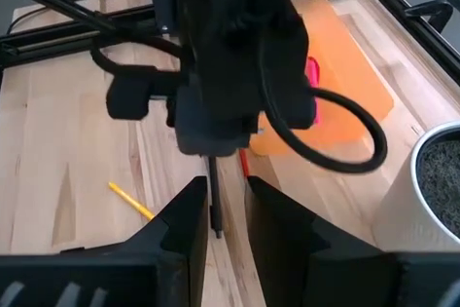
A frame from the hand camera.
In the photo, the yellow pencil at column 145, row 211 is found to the left of the gripper.
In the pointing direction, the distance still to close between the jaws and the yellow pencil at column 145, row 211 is 25.1 cm.
